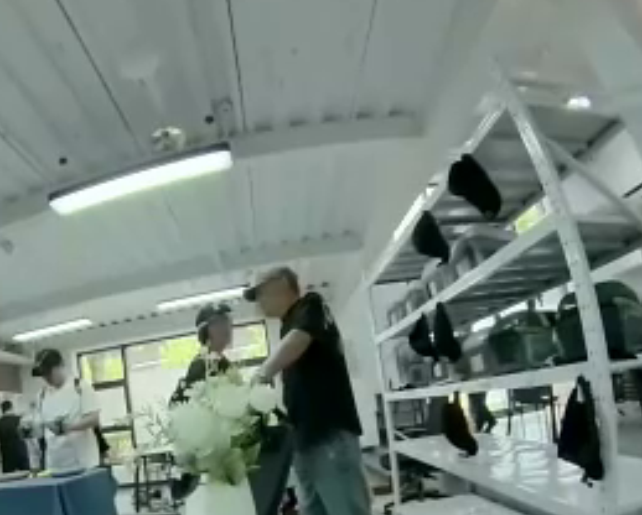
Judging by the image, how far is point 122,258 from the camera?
12.060 ft

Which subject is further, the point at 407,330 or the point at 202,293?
the point at 202,293

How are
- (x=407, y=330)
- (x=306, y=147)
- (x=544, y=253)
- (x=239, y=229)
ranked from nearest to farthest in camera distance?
(x=544, y=253) < (x=407, y=330) < (x=306, y=147) < (x=239, y=229)

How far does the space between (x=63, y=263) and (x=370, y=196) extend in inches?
123.98

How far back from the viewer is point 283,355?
4.376 ft

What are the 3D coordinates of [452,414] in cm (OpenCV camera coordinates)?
(61.1, 64.9, 159.3)

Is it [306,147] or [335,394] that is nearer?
[335,394]

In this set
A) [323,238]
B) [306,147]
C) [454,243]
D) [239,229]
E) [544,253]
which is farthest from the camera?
[323,238]

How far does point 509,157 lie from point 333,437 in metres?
1.291

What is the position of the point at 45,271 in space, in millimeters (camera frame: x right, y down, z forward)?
(-2843, -47, 3355)

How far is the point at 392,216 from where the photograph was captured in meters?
3.946

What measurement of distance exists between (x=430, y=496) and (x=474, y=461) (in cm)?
149.4

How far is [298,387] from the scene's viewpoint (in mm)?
1419

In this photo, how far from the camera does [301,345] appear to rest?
4.488 feet

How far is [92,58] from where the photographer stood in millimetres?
1757

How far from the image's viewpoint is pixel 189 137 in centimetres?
253.4

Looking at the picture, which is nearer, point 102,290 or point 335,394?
point 335,394

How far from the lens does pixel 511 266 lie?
1.403m

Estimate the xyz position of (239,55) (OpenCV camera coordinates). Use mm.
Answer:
(-387, -1135, 2095)

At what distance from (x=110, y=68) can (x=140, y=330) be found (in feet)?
11.008

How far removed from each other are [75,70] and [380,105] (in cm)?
189.3

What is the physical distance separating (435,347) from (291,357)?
783 mm

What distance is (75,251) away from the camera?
3.257m
